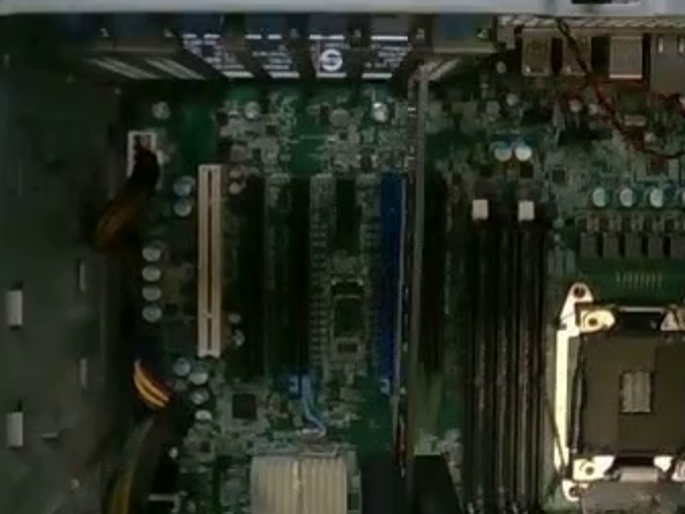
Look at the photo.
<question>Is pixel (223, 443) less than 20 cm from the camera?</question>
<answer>No</answer>
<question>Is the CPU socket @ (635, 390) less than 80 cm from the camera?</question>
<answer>Yes</answer>
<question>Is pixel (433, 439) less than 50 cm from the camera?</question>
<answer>Yes</answer>
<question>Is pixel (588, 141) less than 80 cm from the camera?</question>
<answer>Yes</answer>
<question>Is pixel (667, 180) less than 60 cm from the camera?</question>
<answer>Yes</answer>
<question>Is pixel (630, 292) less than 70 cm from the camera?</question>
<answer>Yes</answer>
